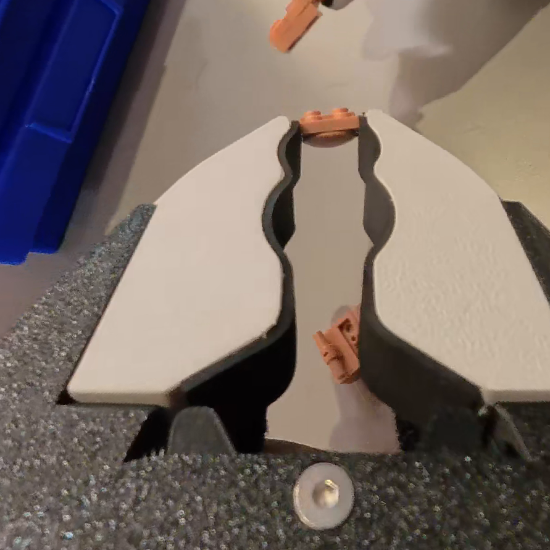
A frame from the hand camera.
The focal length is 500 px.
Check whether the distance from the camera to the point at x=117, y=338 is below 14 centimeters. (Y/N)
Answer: Y
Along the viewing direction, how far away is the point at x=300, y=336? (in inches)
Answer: Around 7.6 inches.
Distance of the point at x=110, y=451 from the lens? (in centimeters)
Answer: 6.6 centimeters.
